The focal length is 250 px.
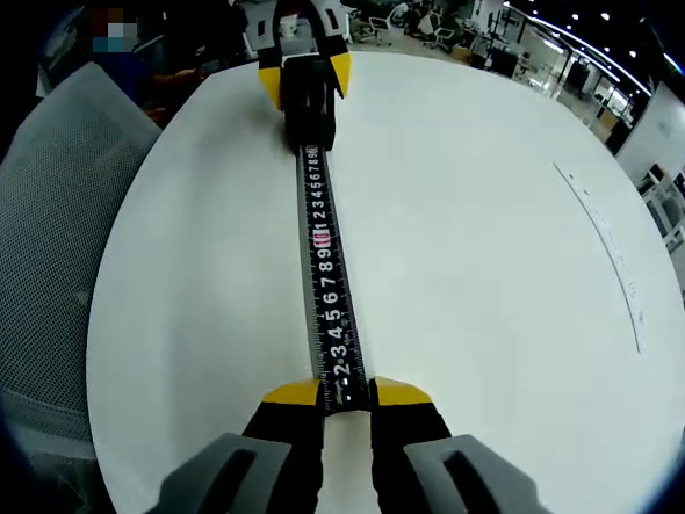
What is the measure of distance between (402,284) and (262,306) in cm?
9.0

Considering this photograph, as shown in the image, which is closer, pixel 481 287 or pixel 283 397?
pixel 283 397

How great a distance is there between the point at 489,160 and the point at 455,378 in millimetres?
234

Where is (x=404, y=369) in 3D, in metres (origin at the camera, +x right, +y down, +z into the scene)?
(0.037, 0.066, 0.130)

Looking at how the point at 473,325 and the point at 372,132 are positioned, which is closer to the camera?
the point at 473,325

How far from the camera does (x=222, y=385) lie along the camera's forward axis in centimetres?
12.1

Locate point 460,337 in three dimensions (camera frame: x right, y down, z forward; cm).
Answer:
(7.6, 5.1, 13.9)

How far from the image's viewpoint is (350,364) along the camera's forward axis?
11.3 cm

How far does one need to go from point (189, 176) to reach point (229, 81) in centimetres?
30.2

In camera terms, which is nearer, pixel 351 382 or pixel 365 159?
pixel 351 382

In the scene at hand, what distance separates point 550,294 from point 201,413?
0.277 metres

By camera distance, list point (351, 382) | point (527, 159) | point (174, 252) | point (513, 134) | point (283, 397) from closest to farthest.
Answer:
point (283, 397)
point (351, 382)
point (174, 252)
point (527, 159)
point (513, 134)

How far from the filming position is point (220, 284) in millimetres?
153

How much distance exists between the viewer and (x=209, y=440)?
102mm

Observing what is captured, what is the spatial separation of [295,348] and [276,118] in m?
0.255

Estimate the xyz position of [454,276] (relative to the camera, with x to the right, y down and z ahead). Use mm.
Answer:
(78, 13, 160)

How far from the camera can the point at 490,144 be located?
250 millimetres

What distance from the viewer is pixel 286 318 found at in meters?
0.144

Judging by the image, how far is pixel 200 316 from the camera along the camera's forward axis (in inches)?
5.59

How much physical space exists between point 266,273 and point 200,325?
0.058 meters

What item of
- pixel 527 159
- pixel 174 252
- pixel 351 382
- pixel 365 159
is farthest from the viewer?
pixel 527 159

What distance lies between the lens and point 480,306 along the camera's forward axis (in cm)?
14.9

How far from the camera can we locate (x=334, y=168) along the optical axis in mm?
207
